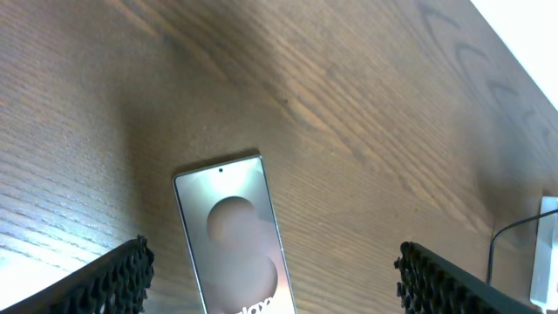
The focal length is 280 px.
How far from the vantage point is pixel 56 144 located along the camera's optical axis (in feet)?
0.621

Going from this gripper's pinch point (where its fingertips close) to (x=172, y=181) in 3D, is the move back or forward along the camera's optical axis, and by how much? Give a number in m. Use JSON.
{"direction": "forward", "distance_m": 0.128}

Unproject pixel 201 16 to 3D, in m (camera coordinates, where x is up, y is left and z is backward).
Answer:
(0.123, 0.069, -0.244)

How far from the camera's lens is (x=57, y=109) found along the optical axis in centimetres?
19.1

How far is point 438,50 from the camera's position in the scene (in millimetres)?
413

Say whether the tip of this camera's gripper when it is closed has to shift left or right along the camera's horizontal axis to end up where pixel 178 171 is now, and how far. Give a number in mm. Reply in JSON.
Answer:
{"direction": "left", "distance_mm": 82}

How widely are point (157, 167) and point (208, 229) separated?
64 mm

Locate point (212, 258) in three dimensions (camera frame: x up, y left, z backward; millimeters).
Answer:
(-83, 57, -233)

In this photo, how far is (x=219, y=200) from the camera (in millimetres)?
232

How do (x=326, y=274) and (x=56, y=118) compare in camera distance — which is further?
(x=326, y=274)

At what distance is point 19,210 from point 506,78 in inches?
27.35

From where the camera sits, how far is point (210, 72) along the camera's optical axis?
0.804 feet

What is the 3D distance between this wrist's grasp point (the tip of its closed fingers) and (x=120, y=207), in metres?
0.161

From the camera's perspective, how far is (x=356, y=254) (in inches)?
12.43

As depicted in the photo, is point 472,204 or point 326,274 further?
point 472,204

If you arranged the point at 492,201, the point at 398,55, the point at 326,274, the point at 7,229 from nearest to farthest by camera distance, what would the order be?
the point at 7,229
the point at 326,274
the point at 398,55
the point at 492,201

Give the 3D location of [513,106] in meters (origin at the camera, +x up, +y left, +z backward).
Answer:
(0.095, -0.437, -0.525)

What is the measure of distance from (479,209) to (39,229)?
542 millimetres

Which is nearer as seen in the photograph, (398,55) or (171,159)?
(171,159)

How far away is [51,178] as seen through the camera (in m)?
0.187

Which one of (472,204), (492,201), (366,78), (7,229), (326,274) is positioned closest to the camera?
(7,229)

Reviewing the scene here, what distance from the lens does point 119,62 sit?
211mm

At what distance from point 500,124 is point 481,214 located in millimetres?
169

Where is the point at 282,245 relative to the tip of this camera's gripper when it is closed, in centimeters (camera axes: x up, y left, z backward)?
(-5.0, -0.3, -17.5)

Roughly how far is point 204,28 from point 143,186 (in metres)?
0.142

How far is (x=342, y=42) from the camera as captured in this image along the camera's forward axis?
32.1cm

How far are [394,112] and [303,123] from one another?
0.141 meters
